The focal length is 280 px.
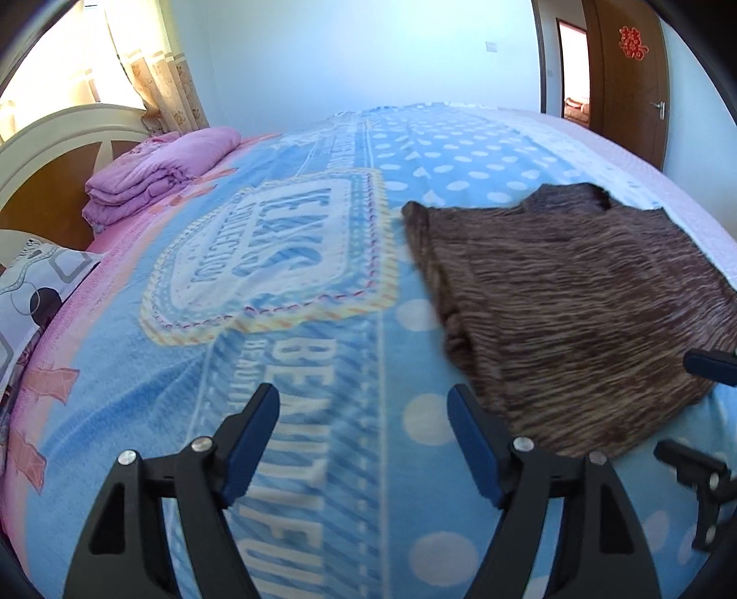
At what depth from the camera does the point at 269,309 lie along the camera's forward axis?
192 mm

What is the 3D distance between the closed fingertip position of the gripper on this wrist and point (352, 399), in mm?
11

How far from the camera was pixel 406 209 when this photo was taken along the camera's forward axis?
9.40 inches

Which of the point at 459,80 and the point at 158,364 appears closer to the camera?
the point at 158,364

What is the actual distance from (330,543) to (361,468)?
0.039 metres

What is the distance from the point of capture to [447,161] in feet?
1.168

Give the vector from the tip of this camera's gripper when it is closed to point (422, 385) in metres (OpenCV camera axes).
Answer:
(0.031, 0.001, 0.006)

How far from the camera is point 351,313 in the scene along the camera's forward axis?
178 mm

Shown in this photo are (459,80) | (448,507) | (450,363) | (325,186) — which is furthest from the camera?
(459,80)

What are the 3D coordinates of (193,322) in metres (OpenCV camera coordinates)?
(-0.133, 0.007, 0.198)

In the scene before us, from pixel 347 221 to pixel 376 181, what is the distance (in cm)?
10.3

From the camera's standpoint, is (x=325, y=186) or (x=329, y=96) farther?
(x=329, y=96)

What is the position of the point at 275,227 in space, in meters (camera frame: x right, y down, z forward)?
(-0.090, -0.091, 0.278)

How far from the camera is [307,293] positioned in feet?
0.648

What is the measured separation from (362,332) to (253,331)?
74 millimetres

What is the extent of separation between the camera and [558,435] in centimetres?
10.3

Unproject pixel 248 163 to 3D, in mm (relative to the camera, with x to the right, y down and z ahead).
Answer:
(-249, -335, 532)

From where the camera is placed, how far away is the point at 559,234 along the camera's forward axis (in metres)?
0.199

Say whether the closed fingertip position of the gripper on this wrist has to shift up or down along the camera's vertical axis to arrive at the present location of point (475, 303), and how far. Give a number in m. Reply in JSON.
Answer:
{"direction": "up", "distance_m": 0.041}

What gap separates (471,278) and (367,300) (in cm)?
7.1

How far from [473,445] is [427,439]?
40 mm

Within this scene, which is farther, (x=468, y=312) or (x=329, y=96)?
(x=329, y=96)

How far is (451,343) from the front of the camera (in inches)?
5.77

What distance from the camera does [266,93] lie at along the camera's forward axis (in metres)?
1.305

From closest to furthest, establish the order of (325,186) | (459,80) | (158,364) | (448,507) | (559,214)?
(448,507) < (158,364) < (559,214) < (325,186) < (459,80)

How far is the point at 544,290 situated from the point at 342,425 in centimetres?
15.5

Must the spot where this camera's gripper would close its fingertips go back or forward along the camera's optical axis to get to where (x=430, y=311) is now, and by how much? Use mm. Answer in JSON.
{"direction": "forward", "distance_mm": 39}
